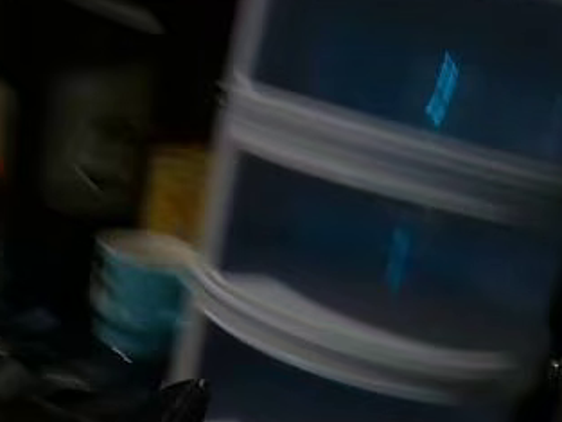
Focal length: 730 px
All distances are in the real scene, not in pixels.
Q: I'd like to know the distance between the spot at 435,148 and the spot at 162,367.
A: 30.9 centimetres
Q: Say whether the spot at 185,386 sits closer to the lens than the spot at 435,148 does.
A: Yes
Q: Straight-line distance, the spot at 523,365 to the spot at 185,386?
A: 35.1 centimetres
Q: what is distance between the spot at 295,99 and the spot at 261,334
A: 13.2 centimetres
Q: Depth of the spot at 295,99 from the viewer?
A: 41.0 centimetres
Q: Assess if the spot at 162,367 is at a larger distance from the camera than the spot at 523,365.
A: Yes
